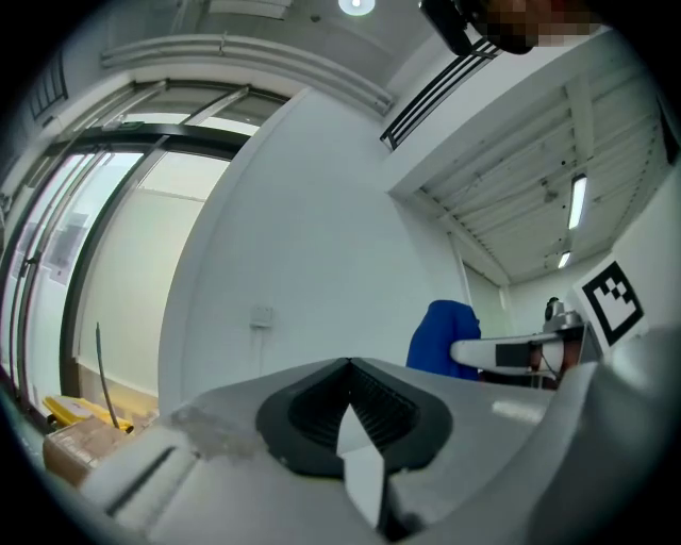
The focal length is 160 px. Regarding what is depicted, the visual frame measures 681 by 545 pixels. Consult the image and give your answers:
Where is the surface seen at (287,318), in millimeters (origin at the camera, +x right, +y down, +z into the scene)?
(-234, 173, 617)

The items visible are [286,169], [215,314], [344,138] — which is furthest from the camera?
[344,138]

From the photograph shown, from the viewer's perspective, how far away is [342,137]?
4.263 feet

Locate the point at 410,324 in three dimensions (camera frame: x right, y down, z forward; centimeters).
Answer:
(40.7, 30.3, 94.8)

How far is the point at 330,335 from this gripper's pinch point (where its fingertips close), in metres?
0.613

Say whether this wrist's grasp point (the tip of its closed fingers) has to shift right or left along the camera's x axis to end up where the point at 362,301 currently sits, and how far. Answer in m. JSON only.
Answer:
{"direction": "right", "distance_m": 0.079}

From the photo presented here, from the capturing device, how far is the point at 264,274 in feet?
2.042

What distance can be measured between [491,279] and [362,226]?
3735mm

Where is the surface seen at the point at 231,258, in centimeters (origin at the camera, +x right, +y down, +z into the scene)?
(-46.3, -7.3, 56.9)

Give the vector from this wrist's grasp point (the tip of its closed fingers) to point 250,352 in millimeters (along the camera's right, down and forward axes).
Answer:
(-357, 229, 396)

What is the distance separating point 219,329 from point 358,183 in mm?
1258

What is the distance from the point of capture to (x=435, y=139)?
890 millimetres

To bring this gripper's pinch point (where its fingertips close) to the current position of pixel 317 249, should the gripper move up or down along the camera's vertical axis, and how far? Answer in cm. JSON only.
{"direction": "up", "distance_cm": 18.6}

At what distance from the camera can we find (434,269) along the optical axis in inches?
51.73

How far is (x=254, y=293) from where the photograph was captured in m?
0.581

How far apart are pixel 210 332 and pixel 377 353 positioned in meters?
0.743

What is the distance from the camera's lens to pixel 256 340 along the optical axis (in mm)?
533

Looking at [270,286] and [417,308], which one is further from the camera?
[417,308]

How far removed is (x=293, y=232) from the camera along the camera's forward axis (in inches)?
29.31

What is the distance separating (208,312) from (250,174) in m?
0.733

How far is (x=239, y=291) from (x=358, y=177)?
117.5 cm

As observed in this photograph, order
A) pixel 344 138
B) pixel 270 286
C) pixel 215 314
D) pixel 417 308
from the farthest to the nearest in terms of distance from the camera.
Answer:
pixel 344 138 → pixel 417 308 → pixel 270 286 → pixel 215 314

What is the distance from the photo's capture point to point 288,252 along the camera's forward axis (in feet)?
2.305

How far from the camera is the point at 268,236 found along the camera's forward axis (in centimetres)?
67.6

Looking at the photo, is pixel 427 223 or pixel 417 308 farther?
pixel 427 223

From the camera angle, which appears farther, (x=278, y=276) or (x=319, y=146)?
(x=319, y=146)

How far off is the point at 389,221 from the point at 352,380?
4.050ft
